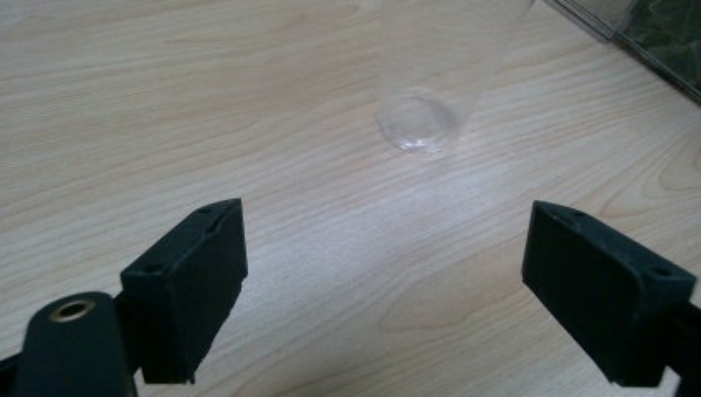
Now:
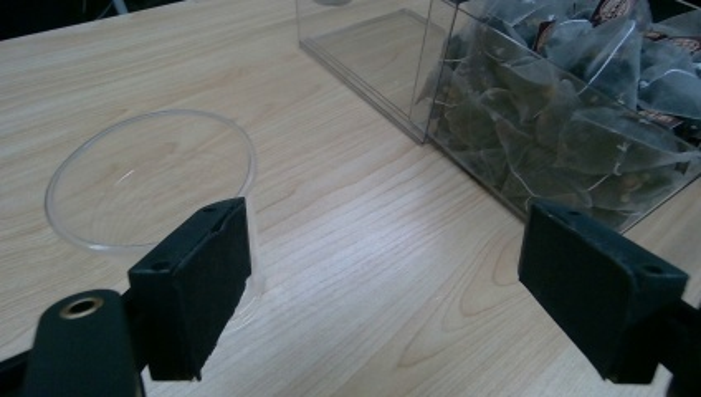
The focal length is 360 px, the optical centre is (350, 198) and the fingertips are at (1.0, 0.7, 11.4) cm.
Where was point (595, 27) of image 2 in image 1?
out of view
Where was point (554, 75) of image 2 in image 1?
out of view
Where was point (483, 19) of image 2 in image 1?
out of view
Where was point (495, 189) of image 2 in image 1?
[694, 88]
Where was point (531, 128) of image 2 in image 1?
out of view
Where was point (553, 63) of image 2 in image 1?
out of view
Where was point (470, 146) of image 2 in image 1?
[677, 39]
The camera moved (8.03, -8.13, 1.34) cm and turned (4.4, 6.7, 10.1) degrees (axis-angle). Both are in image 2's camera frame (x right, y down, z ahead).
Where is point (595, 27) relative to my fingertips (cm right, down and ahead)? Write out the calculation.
Same point in image 1: out of view, so can't triangulate
Estimated depth ≈ 19.7 cm
Right of the camera ≈ 13.5 cm
Down from the camera ≈ -9.5 cm
Offset = (right, down, depth) - fingertips = (13.5, -9.5, 19.7) - (1.0, 0.7, 11.4) = (12.5, -10.2, 8.3) cm
Between the fingers? no
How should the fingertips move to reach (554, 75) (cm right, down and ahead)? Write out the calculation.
Same point in image 1: out of view, so can't triangulate
Estimated depth ≈ 18.0 cm
Right of the camera = (x - centre x) · depth / focal length = (554 - 350) · 18.0 / 360 = 10.2 cm
Down from the camera = (y - centre y) · depth / focal length = (75 - 198) · 18.0 / 360 = -6.2 cm
Offset = (right, down, depth) - fingertips = (10.2, -6.2, 18.0) - (1.0, 0.7, 11.4) = (9.2, -6.9, 6.6) cm
Between the fingers? no
